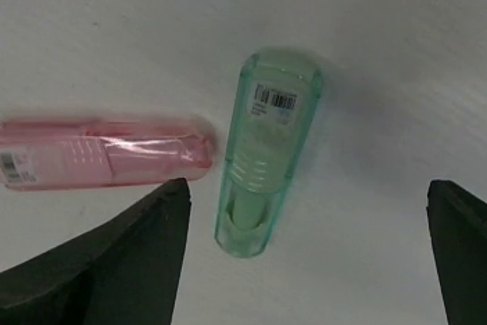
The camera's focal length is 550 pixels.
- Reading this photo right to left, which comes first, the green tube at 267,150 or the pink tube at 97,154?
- The green tube
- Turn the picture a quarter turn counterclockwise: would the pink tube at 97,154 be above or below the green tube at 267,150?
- Below
